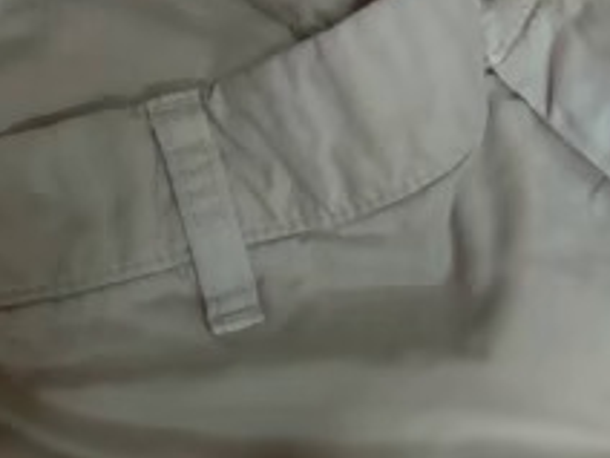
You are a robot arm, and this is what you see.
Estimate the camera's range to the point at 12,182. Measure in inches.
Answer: 8.1 in
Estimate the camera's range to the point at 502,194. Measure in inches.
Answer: 8.9 in
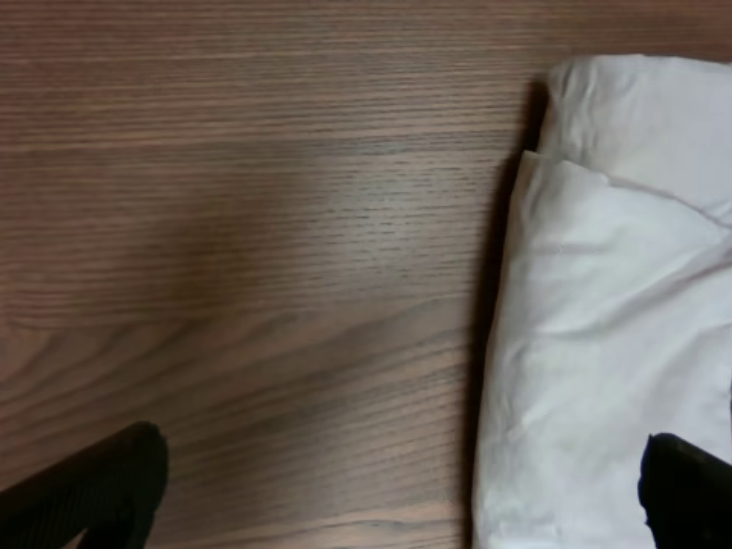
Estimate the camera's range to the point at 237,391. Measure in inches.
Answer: 10.8 in
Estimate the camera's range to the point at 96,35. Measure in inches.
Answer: 10.0 in
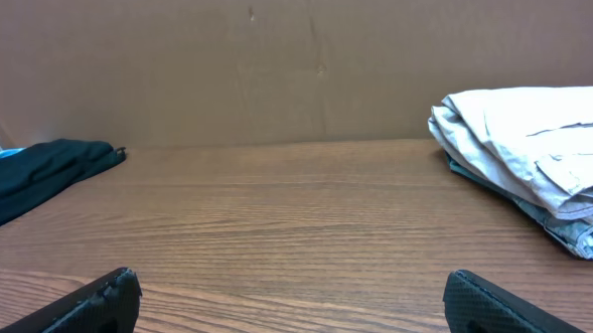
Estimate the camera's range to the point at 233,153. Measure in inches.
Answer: 25.6 in
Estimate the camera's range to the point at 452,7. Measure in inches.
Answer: 19.5 in
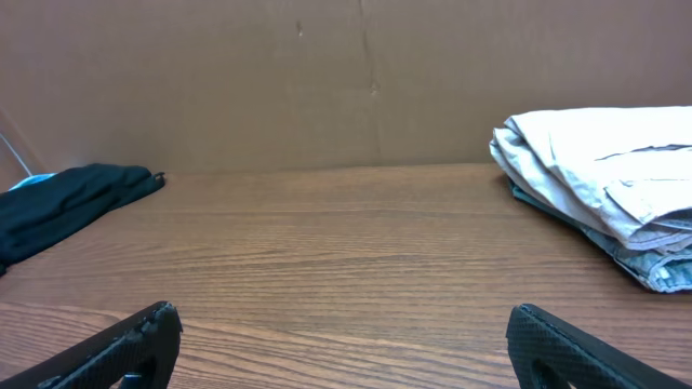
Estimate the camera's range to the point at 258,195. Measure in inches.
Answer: 23.7 in
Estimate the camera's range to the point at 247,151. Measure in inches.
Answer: 26.8 in
